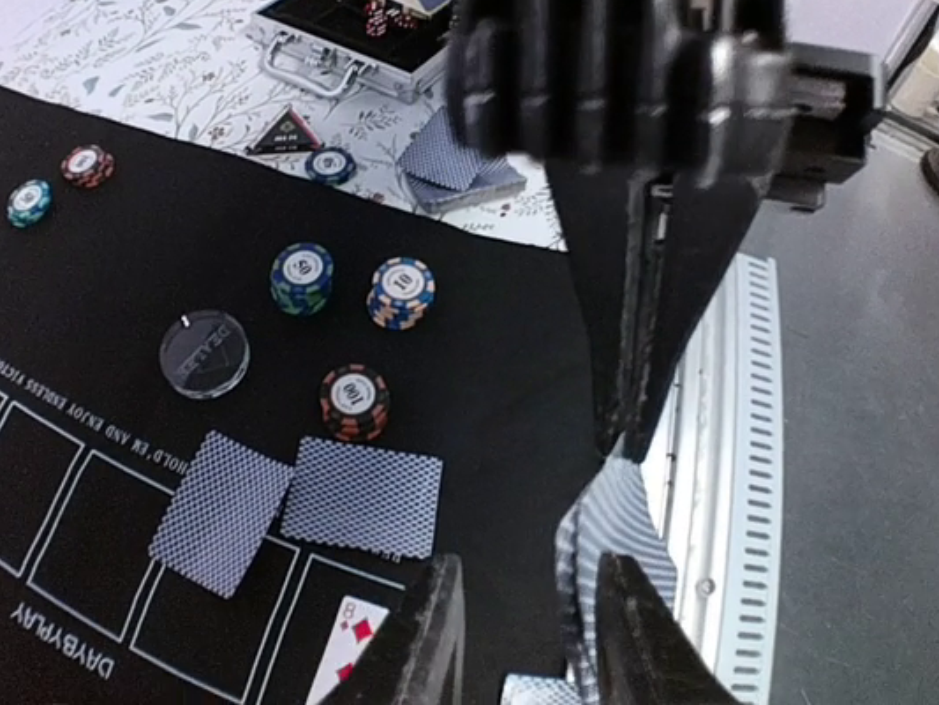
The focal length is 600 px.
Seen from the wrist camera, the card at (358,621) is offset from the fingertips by 3.5 inches left.
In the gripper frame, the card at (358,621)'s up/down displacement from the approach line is 7.6 inches down.
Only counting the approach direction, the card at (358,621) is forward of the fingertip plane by 4.1 inches.
